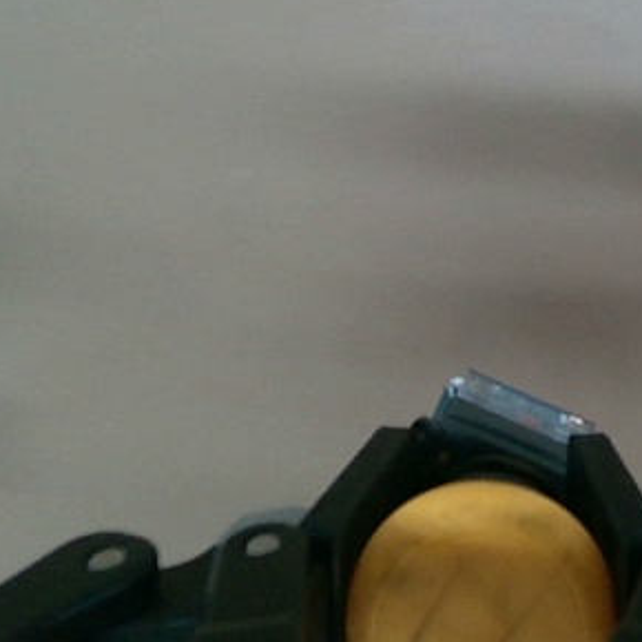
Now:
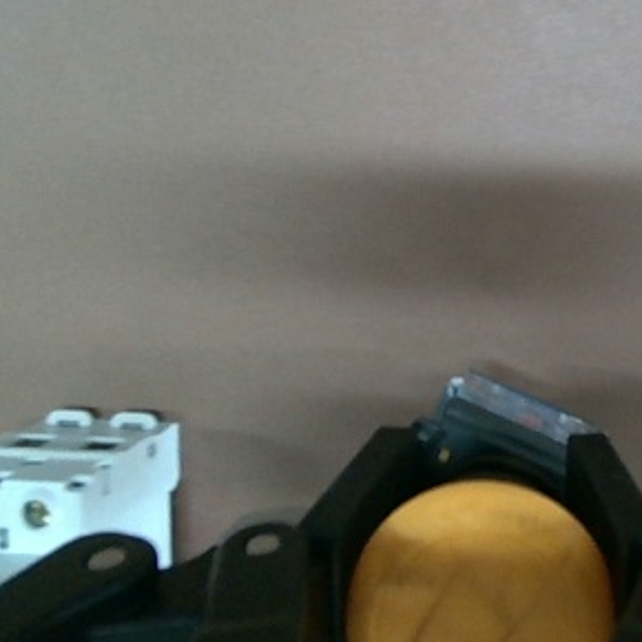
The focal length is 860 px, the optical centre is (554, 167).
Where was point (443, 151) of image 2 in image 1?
[15, 185]
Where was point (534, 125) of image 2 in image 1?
[64, 173]
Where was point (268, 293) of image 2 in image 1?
out of view
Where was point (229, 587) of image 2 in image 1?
on the gripper
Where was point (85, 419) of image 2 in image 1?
out of view
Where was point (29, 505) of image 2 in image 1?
out of view
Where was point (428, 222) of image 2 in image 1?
[8, 224]
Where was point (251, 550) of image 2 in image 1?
on the gripper
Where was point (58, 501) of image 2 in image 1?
out of view
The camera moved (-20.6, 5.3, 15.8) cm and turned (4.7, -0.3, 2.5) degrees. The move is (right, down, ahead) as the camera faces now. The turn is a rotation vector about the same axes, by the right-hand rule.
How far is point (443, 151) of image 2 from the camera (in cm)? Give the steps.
Match in image 1: (15, 185)
Lens distortion: too large to triangulate
Depth by eye ≈ 21.3 cm
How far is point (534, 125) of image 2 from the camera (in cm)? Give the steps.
Match in image 1: (64, 173)
Lens distortion: small
With the camera's turn undone = (64, 173) rotated by (-4.7, 0.3, -2.5) degrees = (70, 265)
Parallax in x = 70 - 534 = -464 px
Pixels from centre = 70 - 554 = -484 px
Depth = (focal length × move right - pixels from centre × move ahead) / parallax = (860 × (-20.6) - (-484) × 15.8) / (-464) = (-17716 - (-7647.2)) / (-464) = -10068.8 / (-464) = 21.7 cm
